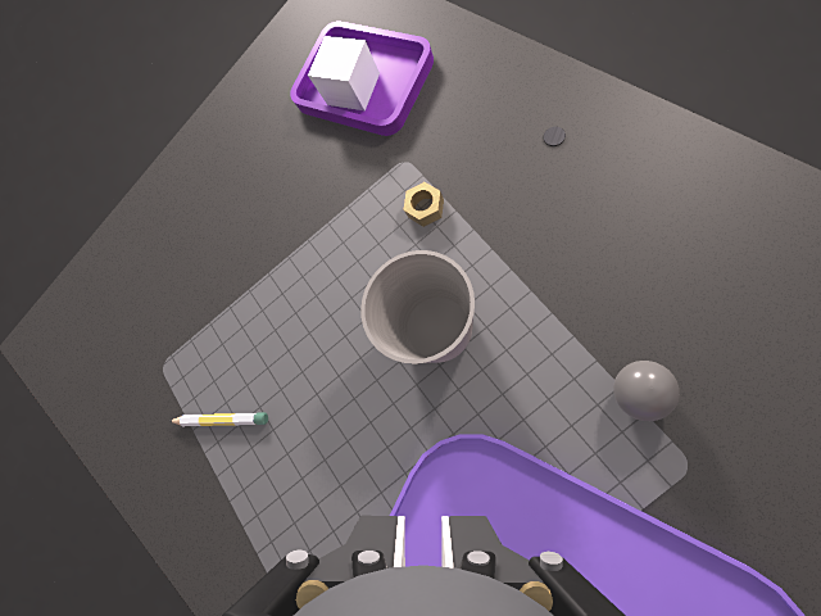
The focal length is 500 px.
<question>What vertical offset, in the gripper frame, lies between the cup at pixel (418, 308) and the gripper's approach axis? [centimetres] Answer in a sentence.</question>
<answer>The gripper's vertical error to the cup at pixel (418, 308), expressed in its own frame, is 3.2 centimeters up.</answer>
<question>What is the depth value of the pencil at pixel (221, 420)? [centimetres] Answer in a sentence.</question>
<answer>From the lens, the pencil at pixel (221, 420) is about 45.6 centimeters away.</answer>
<question>On the wrist camera, does the arm need to shift up or down to be pointed dead at the coin at pixel (554, 136)? Answer in a sentence.</question>
<answer>As shown by the wrist cam, the gripper reaches the coin at pixel (554, 136) in aim by moving up.</answer>
